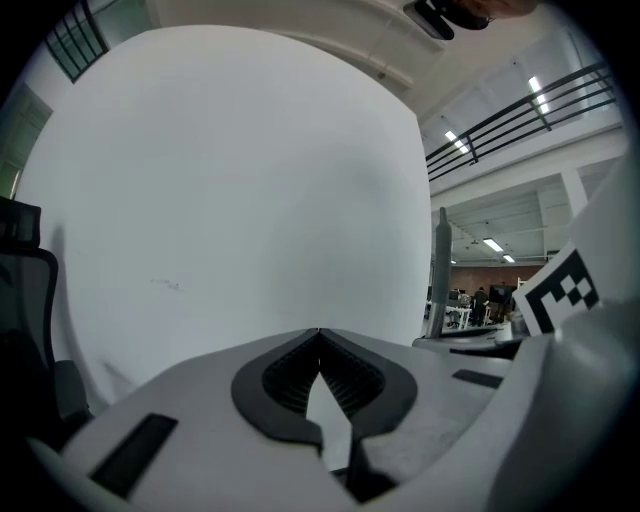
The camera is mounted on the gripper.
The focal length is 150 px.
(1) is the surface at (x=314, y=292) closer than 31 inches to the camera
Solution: Yes.
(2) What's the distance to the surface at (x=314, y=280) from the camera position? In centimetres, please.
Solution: 36.1 centimetres.
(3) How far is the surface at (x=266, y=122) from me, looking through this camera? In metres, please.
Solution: 0.340 metres.
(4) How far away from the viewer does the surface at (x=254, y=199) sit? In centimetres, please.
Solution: 33.0 centimetres.
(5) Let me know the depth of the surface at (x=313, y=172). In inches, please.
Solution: 14.6 inches.
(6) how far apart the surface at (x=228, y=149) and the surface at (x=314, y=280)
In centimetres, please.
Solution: 41.0 centimetres.
